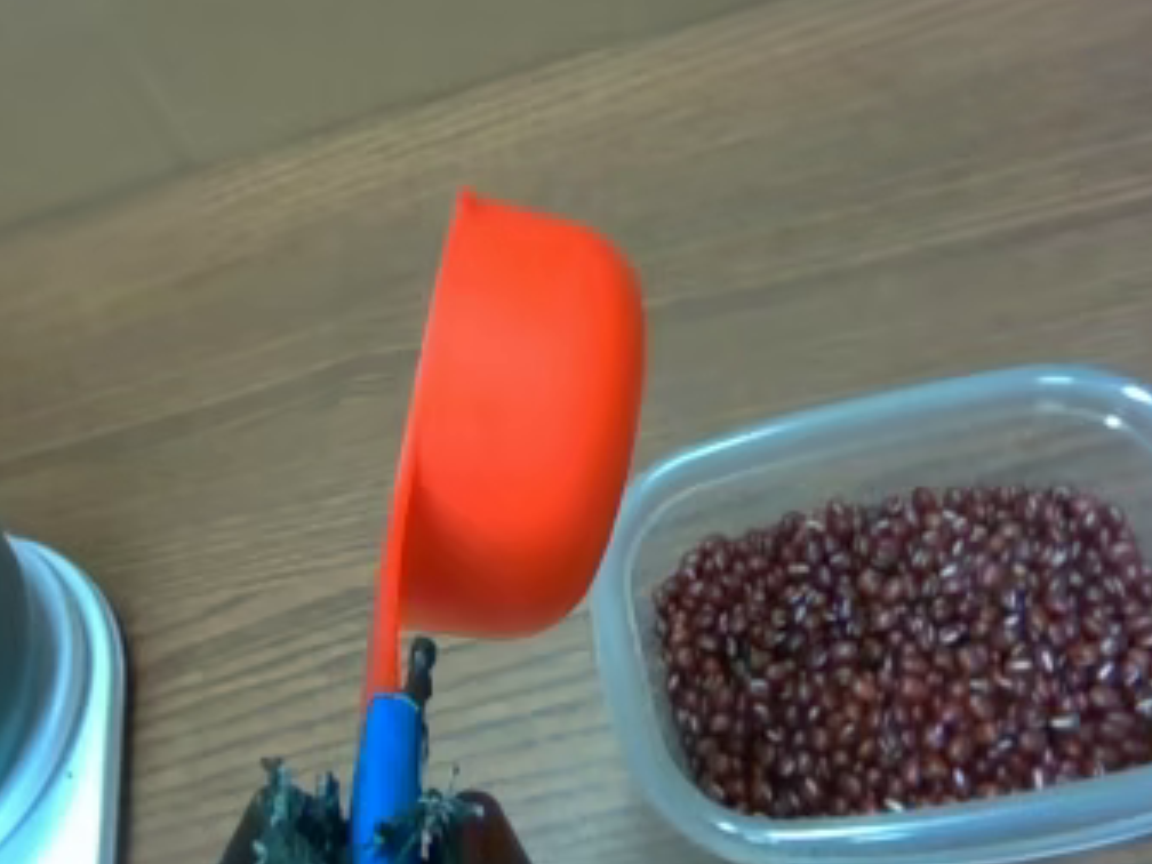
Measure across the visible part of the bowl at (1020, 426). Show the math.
Physical size ≈ 12.3 cm
Edge pixels: (909, 387), (1004, 861)
Size in pixels = √((1004 - 909)² + (861 - 387)²) = 483 px
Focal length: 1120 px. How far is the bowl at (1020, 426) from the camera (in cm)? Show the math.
Depth = focal length × physical size / size in pixels = 1120 × 12.3 / 483 = 28.5 cm
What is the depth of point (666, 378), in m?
0.42
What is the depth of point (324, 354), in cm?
48.0
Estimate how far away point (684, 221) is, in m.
0.46
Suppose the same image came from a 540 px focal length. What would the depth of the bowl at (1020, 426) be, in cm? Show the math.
Depth = focal length × physical size / size in pixels = 540 × 12.3 / 483 = 13.8 cm
